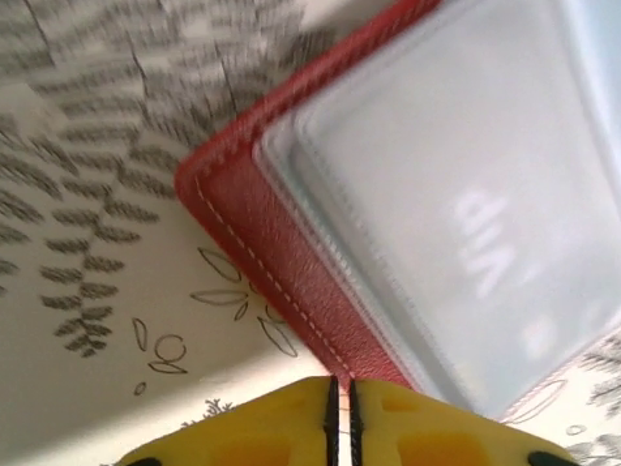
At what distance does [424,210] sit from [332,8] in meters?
0.042

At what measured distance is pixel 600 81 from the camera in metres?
0.106

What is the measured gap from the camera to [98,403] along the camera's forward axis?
0.326 feet

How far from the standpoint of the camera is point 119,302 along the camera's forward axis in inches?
3.72

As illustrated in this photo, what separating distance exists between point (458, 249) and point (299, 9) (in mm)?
57

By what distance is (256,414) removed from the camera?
0.250 feet

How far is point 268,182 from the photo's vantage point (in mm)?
88

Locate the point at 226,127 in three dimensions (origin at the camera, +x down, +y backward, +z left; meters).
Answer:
(-0.019, -0.089, 0.015)

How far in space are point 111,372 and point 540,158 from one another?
0.097m

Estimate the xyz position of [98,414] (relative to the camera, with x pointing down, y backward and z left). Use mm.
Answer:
(35, -100, 41)

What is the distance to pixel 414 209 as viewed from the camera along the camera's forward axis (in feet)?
0.323

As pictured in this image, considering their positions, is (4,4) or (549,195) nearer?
(4,4)

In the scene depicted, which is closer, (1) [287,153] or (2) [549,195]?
(1) [287,153]

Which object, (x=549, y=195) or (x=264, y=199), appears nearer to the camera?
(x=264, y=199)

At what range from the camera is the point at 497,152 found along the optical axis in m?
0.101

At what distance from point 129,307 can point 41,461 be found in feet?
0.113

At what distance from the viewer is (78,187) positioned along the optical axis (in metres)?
0.086

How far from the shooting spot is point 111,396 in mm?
100

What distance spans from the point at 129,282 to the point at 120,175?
0.020m

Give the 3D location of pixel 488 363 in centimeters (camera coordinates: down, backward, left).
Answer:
(3.1, -11.8, -4.2)

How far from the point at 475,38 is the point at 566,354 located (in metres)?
0.083
